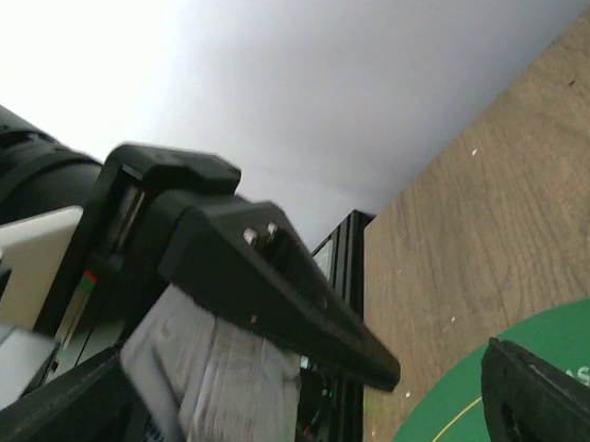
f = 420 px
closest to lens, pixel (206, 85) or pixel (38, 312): Pixel (38, 312).
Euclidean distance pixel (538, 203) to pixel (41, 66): 63.6 centimeters.
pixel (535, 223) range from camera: 32.3 centimeters.
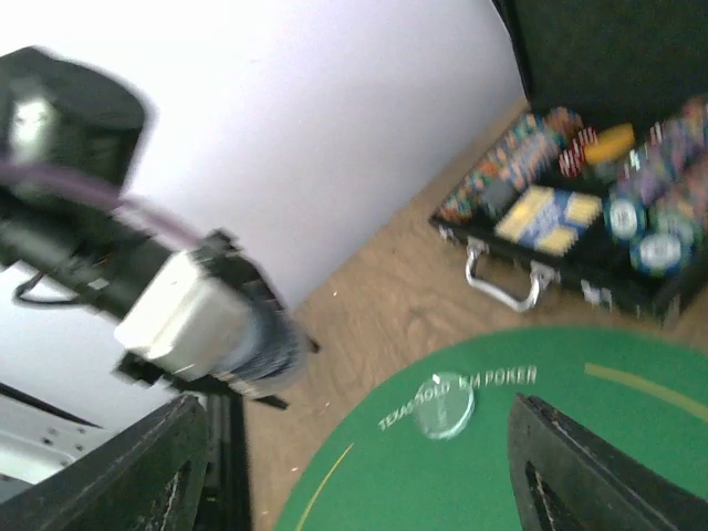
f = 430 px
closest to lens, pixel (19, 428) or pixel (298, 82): Pixel (19, 428).
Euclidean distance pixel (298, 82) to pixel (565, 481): 65.4 centimeters.
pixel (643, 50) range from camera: 40.4 centimeters.
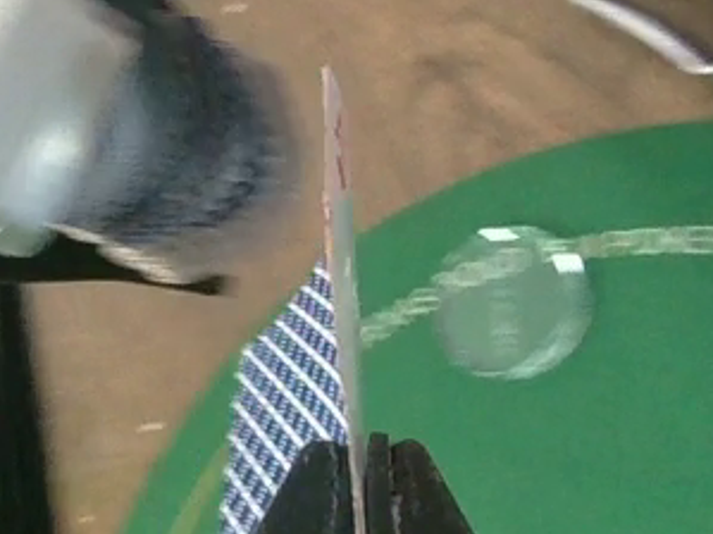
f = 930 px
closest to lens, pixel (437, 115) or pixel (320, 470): Pixel (320, 470).
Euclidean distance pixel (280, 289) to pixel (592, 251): 16.0 centimeters.
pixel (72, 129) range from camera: 14.2 centimeters.
